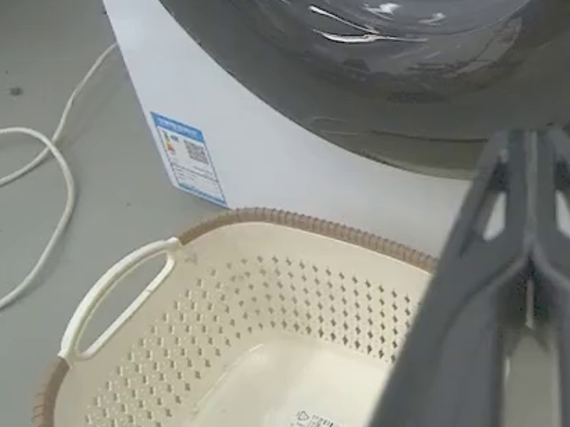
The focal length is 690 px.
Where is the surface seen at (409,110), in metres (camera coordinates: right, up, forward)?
(0.082, 0.069, 0.465)

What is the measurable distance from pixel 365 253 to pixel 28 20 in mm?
903

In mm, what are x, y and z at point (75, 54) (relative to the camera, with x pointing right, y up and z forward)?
(-311, 247, 1164)

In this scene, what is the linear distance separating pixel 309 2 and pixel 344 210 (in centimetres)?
22.9

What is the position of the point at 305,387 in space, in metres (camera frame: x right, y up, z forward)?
(0.022, -0.158, 0.672)

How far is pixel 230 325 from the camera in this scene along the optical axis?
689 mm

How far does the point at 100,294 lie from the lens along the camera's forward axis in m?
0.572

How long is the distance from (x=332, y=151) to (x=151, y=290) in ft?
0.589

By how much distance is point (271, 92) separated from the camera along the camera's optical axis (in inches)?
21.88

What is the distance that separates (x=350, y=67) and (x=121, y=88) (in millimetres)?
652

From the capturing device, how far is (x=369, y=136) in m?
0.514

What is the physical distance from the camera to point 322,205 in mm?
690

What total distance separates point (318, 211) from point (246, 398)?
0.179m

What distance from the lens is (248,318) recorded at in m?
0.696

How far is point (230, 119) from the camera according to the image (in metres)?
0.687

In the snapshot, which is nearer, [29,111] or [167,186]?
[167,186]

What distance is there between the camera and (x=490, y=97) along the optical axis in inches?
16.24

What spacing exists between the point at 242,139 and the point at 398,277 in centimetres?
21.7

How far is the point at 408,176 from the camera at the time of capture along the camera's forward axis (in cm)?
58.4
